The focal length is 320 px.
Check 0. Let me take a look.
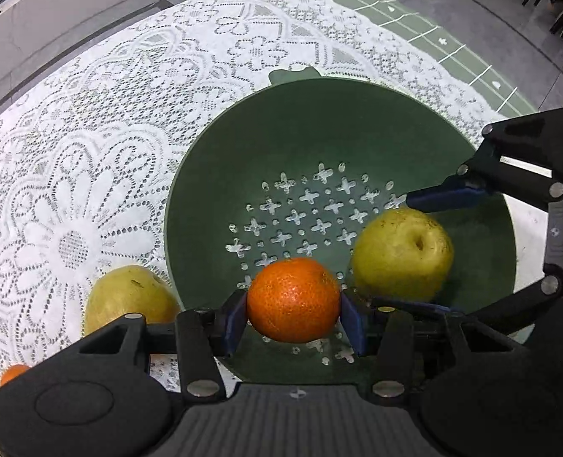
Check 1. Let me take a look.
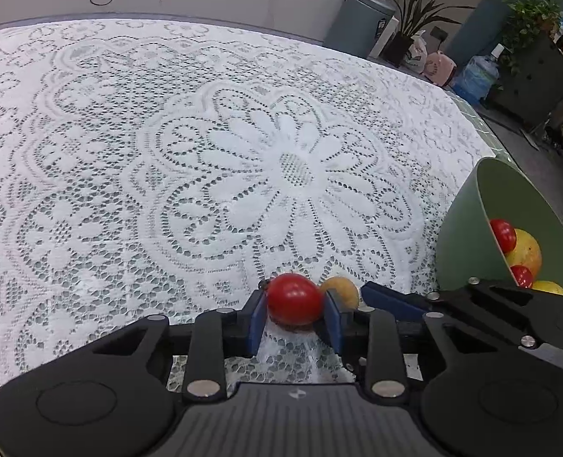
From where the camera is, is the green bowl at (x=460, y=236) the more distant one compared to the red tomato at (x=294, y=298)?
Yes.

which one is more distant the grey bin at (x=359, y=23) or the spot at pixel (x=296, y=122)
The grey bin at (x=359, y=23).

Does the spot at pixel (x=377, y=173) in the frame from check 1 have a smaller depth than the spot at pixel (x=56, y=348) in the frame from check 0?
No.

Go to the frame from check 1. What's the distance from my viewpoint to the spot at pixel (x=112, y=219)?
0.175 m.

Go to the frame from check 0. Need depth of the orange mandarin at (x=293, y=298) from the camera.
0.131 m.

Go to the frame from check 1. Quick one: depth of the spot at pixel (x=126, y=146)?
0.207 m.

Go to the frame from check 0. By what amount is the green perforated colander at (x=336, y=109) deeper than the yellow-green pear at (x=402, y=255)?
0.043 m.

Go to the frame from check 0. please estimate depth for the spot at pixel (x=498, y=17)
1.261 m.

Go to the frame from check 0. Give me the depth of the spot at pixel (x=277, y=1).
0.367 m.

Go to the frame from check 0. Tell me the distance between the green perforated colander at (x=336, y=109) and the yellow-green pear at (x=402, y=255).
0.110 m.

